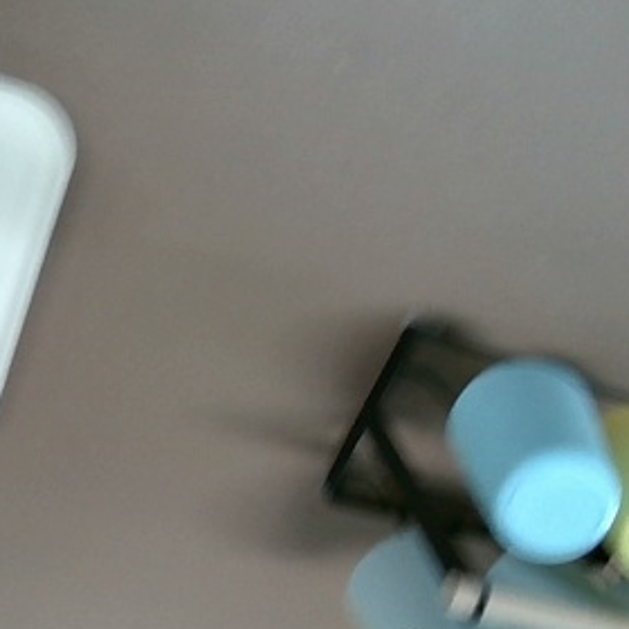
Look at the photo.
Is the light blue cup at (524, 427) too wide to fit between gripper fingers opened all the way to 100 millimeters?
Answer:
No.
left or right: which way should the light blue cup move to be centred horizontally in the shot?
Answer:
Left.
